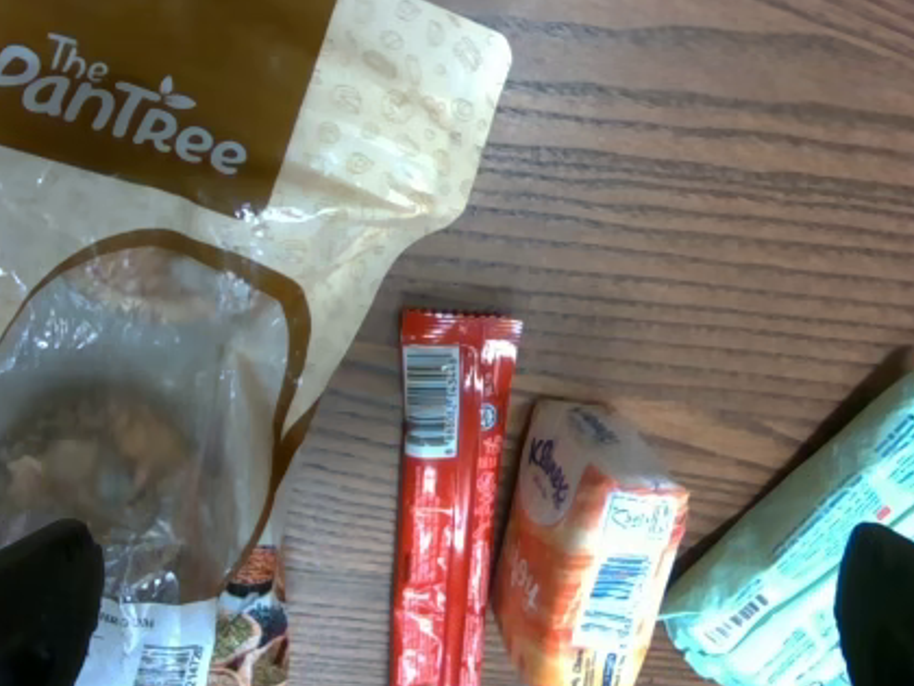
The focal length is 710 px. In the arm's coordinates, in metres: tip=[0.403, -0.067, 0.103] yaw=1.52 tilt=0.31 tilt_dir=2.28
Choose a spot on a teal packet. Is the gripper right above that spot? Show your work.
Teal packet: pixel (910, 473)
Spot straight below the gripper: (367, 338)
Offset right in the image ~ 0.170 m
Offset up in the image ~ -0.047 m
Image right, in the arm's axes = (cos(yaw), sin(yaw)) = (cos(1.52), sin(1.52)) = (0.051, 0.999)
Image up, in the arm's axes = (-sin(yaw), cos(yaw)) = (-0.999, 0.051)
Move = offset right * image right + offset up * image up = 0.170 * (0.051, 0.999) + (-0.047) * (-0.999, 0.051) = (0.056, 0.167) m
Target = tip + move = (0.403, -0.067) + (0.056, 0.167) = (0.459, 0.100) m
Length of the move = sqrt(0.056**2 + 0.167**2) = 0.176 m
Lined up (within 0.02 m)? 0.176 >= 0.02, so no
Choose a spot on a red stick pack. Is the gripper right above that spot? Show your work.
Red stick pack: pixel (455, 345)
Spot straight below the gripper: (367, 338)
Offset right in the image ~ 0.024 m
Offset up in the image ~ -0.001 m
Image right, in the arm's axes = (cos(yaw), sin(yaw)) = (cos(1.52), sin(1.52)) = (0.051, 0.999)
Image up, in the arm's axes = (-sin(yaw), cos(yaw)) = (-0.999, 0.051)
Move = offset right * image right + offset up * image up = 0.024 * (0.051, 0.999) + (-0.001) * (-0.999, 0.051) = (0.002, 0.024) m
Target = tip + move = (0.403, -0.067) + (0.002, 0.024) = (0.405, -0.043) m
Length of the move = sqrt(0.002**2 + 0.024**2) = 0.024 m
Lined up (within 0.02 m)? 0.024 >= 0.02, so no
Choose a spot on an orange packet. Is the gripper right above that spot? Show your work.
Orange packet: pixel (597, 519)
Spot straight below the gripper: (367, 338)
Offset right in the image ~ 0.050 m
Offset up in the image ~ -0.035 m
Image right, in the arm's axes = (cos(yaw), sin(yaw)) = (cos(1.52), sin(1.52)) = (0.051, 0.999)
Image up, in the arm's axes = (-sin(yaw), cos(yaw)) = (-0.999, 0.051)
Move = offset right * image right + offset up * image up = 0.050 * (0.051, 0.999) + (-0.035) * (-0.999, 0.051) = (0.038, 0.048) m
Target = tip + move = (0.403, -0.067) + (0.038, 0.048) = (0.441, -0.019) m
Length of the move = sqrt(0.038**2 + 0.048**2) = 0.061 m
Lined up (within 0.02 m)? 0.061 >= 0.02, so no
